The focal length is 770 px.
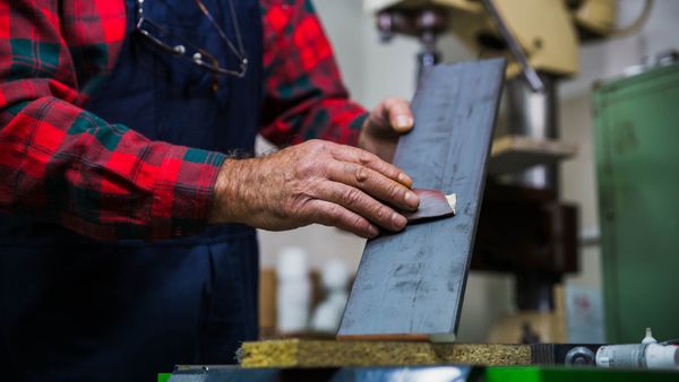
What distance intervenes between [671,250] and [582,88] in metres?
0.82

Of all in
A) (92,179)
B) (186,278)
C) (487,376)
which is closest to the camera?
(487,376)

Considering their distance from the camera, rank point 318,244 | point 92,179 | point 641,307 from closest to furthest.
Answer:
point 92,179 < point 641,307 < point 318,244

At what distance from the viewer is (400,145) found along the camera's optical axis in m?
1.03

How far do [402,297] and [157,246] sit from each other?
16.9 inches

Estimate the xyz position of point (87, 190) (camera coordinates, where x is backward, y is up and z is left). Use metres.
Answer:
(-0.83, 0.00, 0.27)

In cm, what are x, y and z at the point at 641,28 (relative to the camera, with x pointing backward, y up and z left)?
(-184, 39, -72)

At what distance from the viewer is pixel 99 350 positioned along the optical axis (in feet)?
3.30

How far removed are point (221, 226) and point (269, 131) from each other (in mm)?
313

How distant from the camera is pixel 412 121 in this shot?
3.43ft

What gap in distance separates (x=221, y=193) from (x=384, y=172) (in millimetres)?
176

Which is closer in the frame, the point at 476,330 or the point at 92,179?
the point at 92,179

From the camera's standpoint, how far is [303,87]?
133 cm

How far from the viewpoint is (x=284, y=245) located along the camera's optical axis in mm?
2686

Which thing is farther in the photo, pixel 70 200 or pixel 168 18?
pixel 168 18

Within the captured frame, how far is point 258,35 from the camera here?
4.01 ft

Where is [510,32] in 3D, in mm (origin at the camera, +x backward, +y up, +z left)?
(-1445, 297, -320)

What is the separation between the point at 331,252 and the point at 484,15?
4.39 ft

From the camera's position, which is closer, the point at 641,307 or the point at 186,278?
the point at 186,278

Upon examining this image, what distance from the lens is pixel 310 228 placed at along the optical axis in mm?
2746

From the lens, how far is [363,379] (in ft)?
1.76

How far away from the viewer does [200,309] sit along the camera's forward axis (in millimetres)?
1065

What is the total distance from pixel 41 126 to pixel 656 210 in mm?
1000
